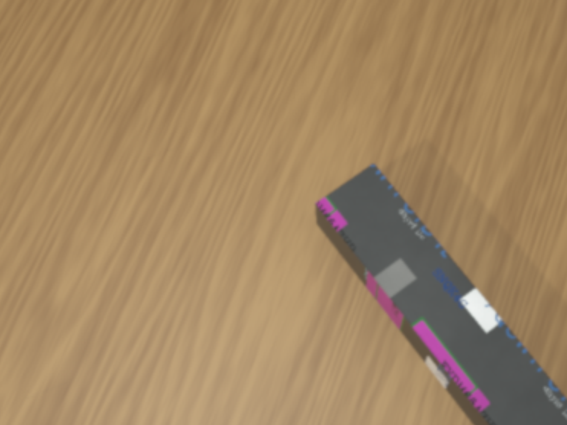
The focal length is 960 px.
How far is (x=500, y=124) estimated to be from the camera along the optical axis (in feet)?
2.03

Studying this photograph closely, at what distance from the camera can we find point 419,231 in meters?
0.56

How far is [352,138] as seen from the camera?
24.50 inches

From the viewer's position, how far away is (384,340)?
0.57 m

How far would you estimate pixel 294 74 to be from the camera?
641mm
